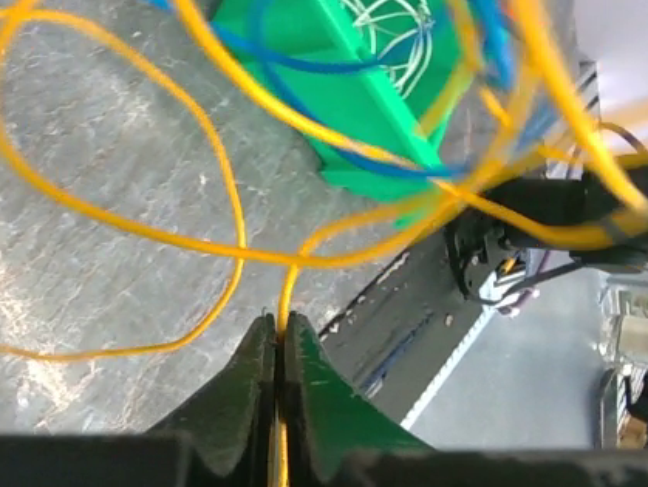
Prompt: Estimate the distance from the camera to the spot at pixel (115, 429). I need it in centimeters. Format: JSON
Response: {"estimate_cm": 26.7}

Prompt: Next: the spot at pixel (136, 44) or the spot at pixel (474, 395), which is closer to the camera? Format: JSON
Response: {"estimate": "spot at pixel (136, 44)"}

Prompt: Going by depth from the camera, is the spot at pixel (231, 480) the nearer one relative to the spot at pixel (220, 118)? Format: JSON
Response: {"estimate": true}

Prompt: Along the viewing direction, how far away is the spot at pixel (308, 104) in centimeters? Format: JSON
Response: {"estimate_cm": 30.9}

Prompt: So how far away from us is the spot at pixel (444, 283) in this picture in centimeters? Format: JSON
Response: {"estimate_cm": 49.4}

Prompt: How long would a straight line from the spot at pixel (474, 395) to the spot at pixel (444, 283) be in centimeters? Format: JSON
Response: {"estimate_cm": 12.9}

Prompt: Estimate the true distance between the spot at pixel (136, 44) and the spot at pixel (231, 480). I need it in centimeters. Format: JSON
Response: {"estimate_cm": 25.3}

